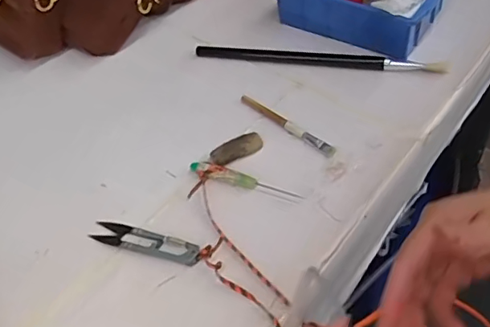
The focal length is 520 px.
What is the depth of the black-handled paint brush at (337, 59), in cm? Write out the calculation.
Opposite edges: (195, 52), (446, 67)
Actual size parallel to the image plane ≈ 29.8 cm
Size in the image = √((446 - 195)² + (67 - 52)²) = 251 px
Distance = focal length · actual size / size in the image = 520 · 29.8 / 251 = 61.7 cm
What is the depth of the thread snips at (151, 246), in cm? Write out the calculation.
Opposite edges: (90, 234), (197, 262)
Actual size parallel to the image plane ≈ 9.5 cm
Size in the image = √((197 - 90)² + (262 - 234)²) = 111 px
Distance = focal length · actual size / size in the image = 520 · 9.5 / 111 = 44.5 cm
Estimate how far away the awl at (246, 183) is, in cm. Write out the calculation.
Opposite edges: (189, 165), (302, 197)
Actual size parallel to the image plane ≈ 11.0 cm
Size in the image = √((302 - 189)² + (197 - 165)²) = 117 px
Distance = focal length · actual size / size in the image = 520 · 11.0 / 117 = 48.9 cm
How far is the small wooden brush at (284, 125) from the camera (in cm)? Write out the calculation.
Opposite edges: (242, 96), (334, 154)
Actual size parallel to the image plane ≈ 11.4 cm
Size in the image = √((334 - 242)² + (154 - 96)²) = 109 px
Distance = focal length · actual size / size in the image = 520 · 11.4 / 109 = 54.4 cm
